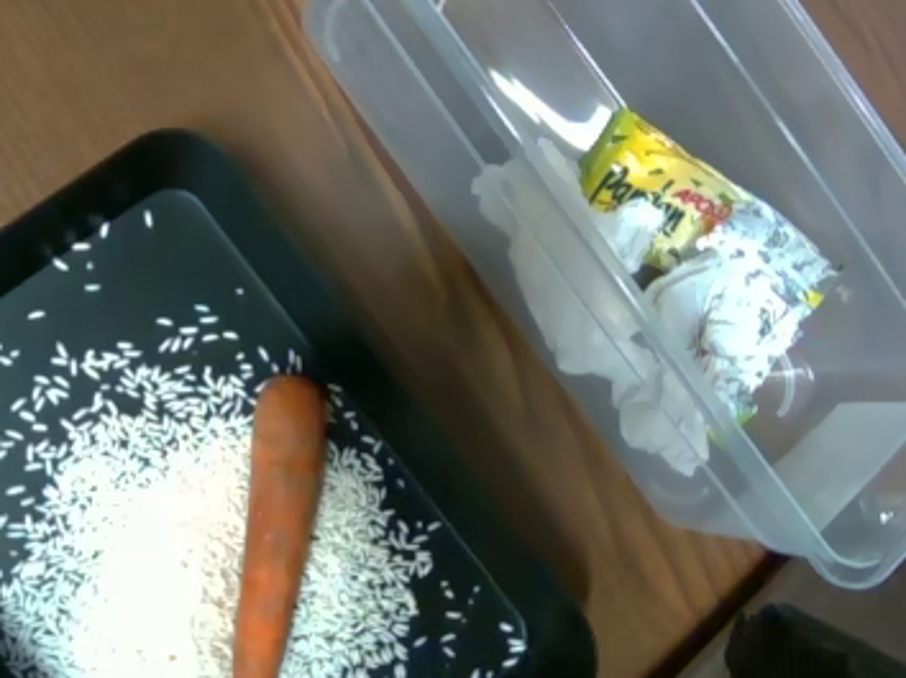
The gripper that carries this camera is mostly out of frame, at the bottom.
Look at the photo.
Question: Say which of the wrapper at column 661, row 182 and the carrot at column 280, row 541 is closer to the gripper's fingertips.
Answer: The carrot

